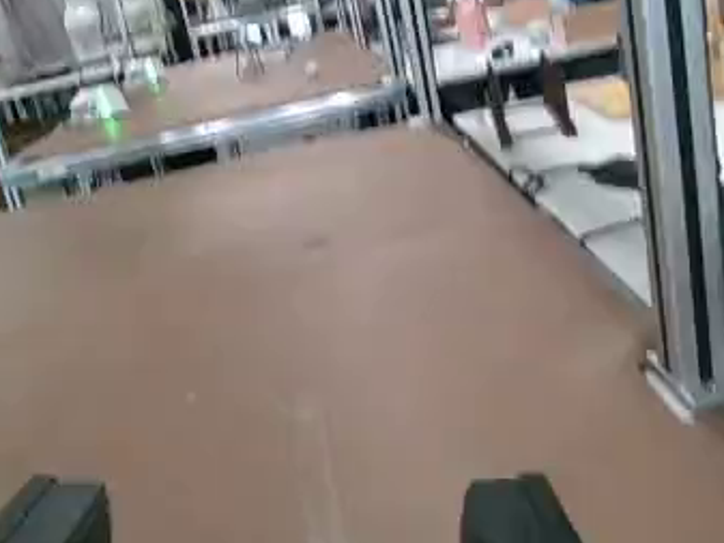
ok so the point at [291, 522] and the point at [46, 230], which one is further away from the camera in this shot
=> the point at [46, 230]
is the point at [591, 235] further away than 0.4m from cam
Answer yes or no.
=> yes
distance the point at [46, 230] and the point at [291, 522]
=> 1.111m
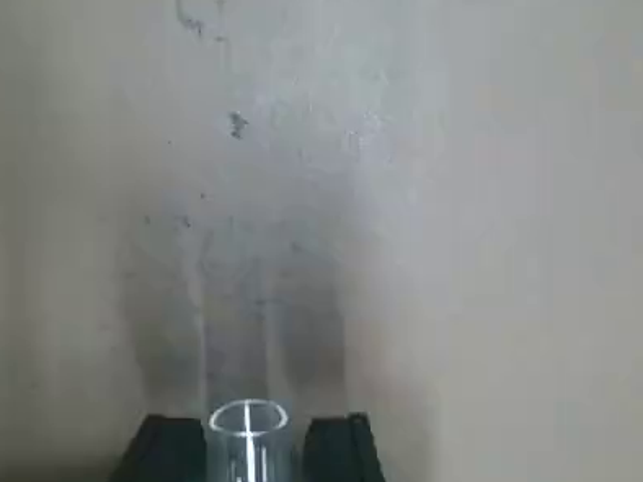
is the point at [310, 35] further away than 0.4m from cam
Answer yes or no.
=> no
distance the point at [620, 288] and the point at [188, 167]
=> 0.136m
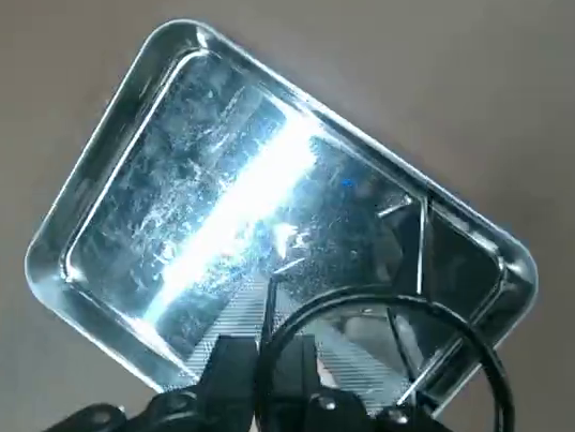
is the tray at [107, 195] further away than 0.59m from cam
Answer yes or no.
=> no
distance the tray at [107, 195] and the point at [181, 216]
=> 0.054m
